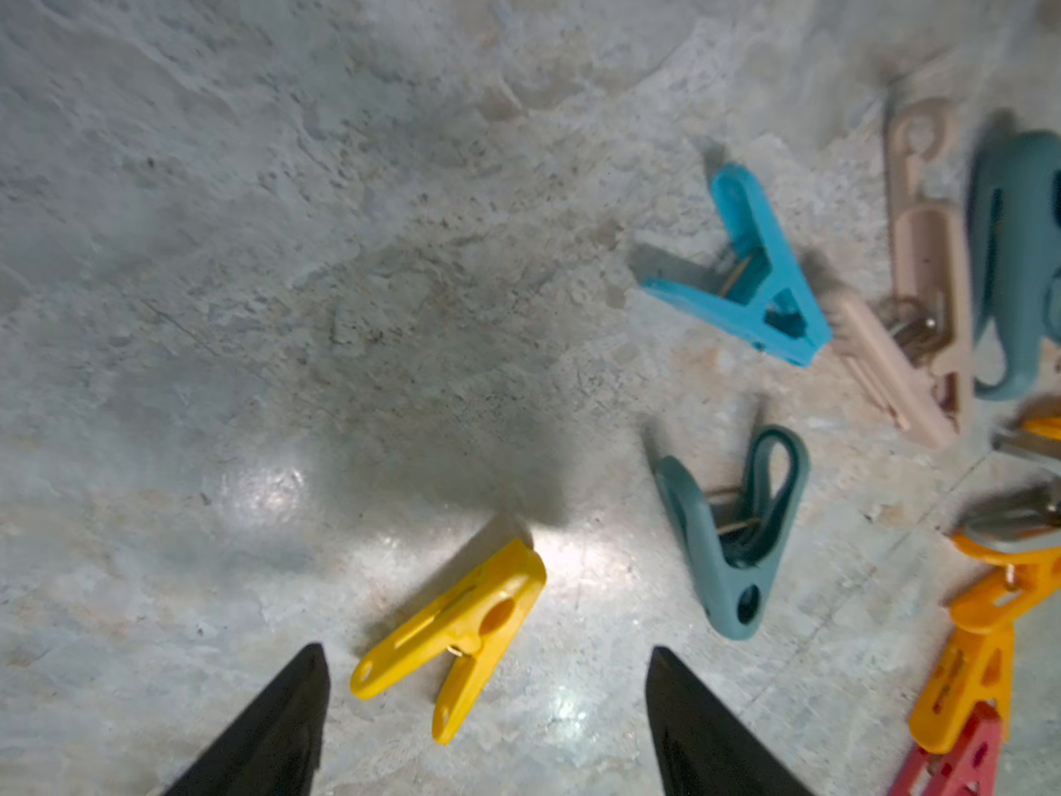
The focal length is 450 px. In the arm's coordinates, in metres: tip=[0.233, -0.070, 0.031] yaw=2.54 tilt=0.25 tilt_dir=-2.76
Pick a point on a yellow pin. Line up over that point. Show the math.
Yellow pin: pixel (470, 623)
Spot straight below the gripper: (479, 611)
Error right in the image ≈ -0.002 m
Error up in the image ≈ -0.003 m
Image right, in the arm's axes = (cos(yaw), sin(yaw)) = (cos(2.54), sin(2.54)) = (-0.824, 0.566)
Image up, in the arm's axes = (-sin(yaw), cos(yaw)) = (-0.566, -0.824)
Move = error right × image right + error up × image up = -0.002 × (-0.824, 0.566) + (-0.003) × (-0.566, -0.824) = (0.003, 0.001) m
Target = tip + move = (0.233, -0.070) + (0.003, 0.001) = (0.236, -0.069) m
Length of the move = √(0.003² + 0.001²) = 0.003 m
Lined up before moving (within 0.02 m)? 0.003 < 0.02, so yes
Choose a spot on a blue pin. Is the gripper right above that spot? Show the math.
Blue pin: pixel (766, 310)
Spot straight below the gripper: (479, 611)
Error right in the image ≈ 0.074 m
Error up in the image ≈ 0.065 m
Image right, in the arm's axes = (cos(yaw), sin(yaw)) = (cos(2.54), sin(2.54)) = (-0.824, 0.566)
Image up, in the arm's axes = (-sin(yaw), cos(yaw)) = (-0.566, -0.824)
Move = error right × image right + error up × image up = 0.074 × (-0.824, 0.566) + 0.065 × (-0.566, -0.824) = (-0.098, -0.012) m
Target = tip + move = (0.233, -0.070) + (-0.098, -0.012) = (0.135, -0.082) m
Length of the move = √((-0.098)² + (-0.012)²) = 0.099 m
Lined up (within 0.02 m)? 0.099 ≥ 0.02, so no
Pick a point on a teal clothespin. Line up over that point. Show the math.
Teal clothespin: pixel (735, 554)
Spot straight below the gripper: (479, 611)
Error right in the image ≈ 0.070 m
Error up in the image ≈ 0.006 m
Image right, in the arm's axes = (cos(yaw), sin(yaw)) = (cos(2.54), sin(2.54)) = (-0.824, 0.566)
Image up, in the arm's axes = (-sin(yaw), cos(yaw)) = (-0.566, -0.824)
Move = error right × image right + error up × image up = 0.070 × (-0.824, 0.566) + 0.006 × (-0.566, -0.824) = (-0.061, 0.035) m
Target = tip + move = (0.233, -0.070) + (-0.061, 0.035) = (0.172, -0.035) m
Length of the move = √((-0.061)² + 0.035²) = 0.070 m
Lined up before moving (within 0.02 m)? 0.070 ≥ 0.02, so no
